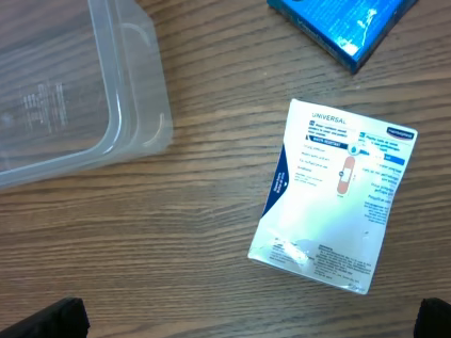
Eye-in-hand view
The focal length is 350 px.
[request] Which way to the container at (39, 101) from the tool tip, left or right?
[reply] left
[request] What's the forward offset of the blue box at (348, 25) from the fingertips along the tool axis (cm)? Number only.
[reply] 17.0
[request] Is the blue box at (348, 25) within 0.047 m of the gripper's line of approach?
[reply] no
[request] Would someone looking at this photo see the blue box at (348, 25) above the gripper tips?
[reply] yes
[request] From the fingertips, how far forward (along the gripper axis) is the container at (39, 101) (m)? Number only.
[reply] 0.227
